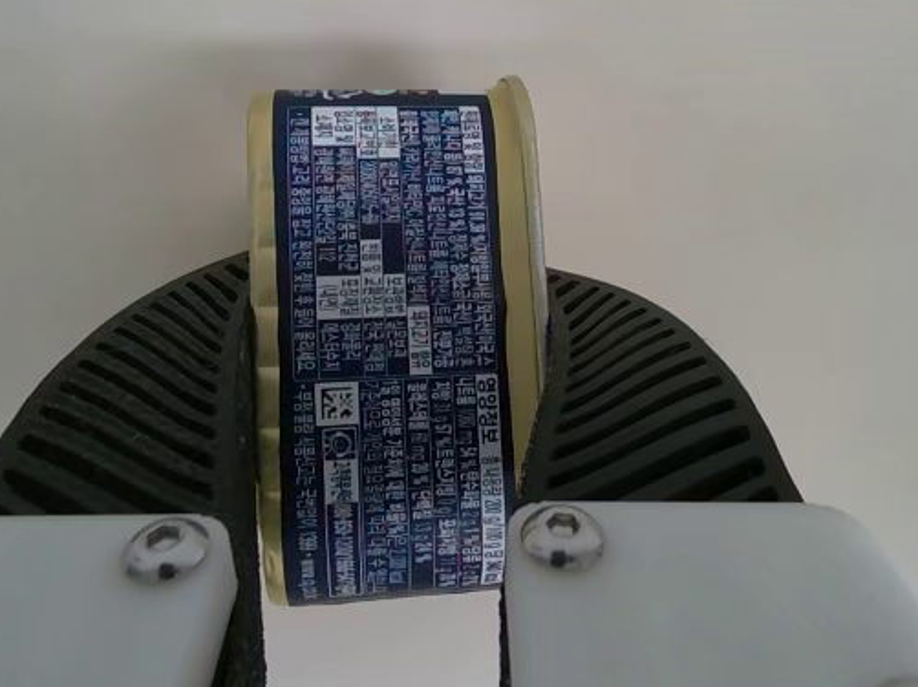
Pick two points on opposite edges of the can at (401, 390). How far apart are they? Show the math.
Physical span ≈ 7.8 cm
Opposite edges: (391, 94), (408, 594)
Span in the image = √((408 - 391)² + (594 - 94)²) = 500 px
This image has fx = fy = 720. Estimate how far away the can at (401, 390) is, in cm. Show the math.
Depth = focal length · physical span / span in the image = 720 · 7.8 / 500 = 11.2 cm
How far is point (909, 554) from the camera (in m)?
0.212
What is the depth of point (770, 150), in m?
0.210
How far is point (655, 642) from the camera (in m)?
0.054
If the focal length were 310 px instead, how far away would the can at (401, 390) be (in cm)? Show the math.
Depth = focal length · physical span / span in the image = 310 · 7.8 / 500 = 4.8 cm
